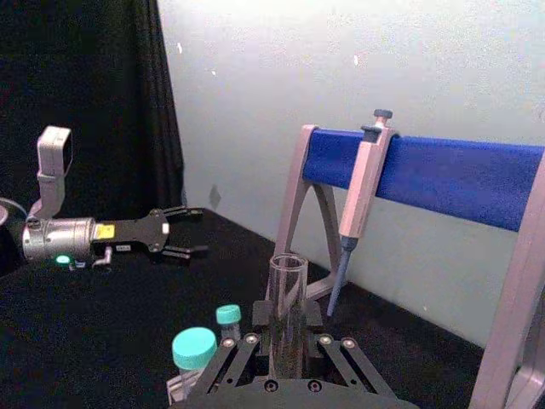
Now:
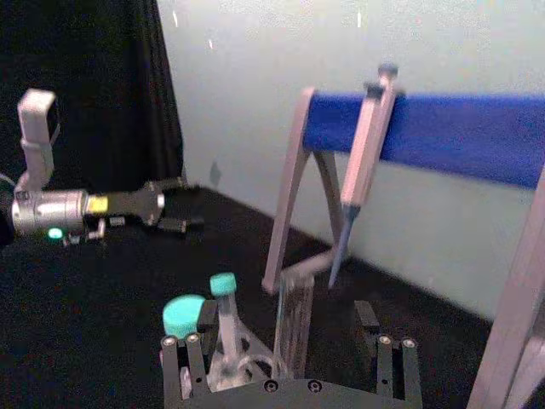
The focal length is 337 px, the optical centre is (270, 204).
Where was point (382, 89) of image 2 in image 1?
[378, 132]
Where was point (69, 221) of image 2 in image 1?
[77, 248]
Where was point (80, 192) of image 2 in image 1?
[88, 220]
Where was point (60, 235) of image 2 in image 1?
[67, 261]
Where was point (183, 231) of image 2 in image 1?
[187, 258]
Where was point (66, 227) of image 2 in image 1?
[74, 254]
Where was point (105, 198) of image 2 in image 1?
[112, 226]
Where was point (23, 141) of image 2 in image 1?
[39, 174]
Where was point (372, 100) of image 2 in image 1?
[369, 140]
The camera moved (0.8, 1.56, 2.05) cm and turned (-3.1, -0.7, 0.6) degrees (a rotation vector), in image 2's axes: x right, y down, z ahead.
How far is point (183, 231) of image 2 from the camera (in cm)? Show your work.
Match in image 1: (187, 258)
Lens distortion: small
With the camera's turn undone = (187, 258) rotated by (3.1, 0.7, -0.6) degrees = (192, 240)
Disparity in x = 192 - 183 = 9 px, too small to triangulate
Estimated depth ≈ 41.5 cm
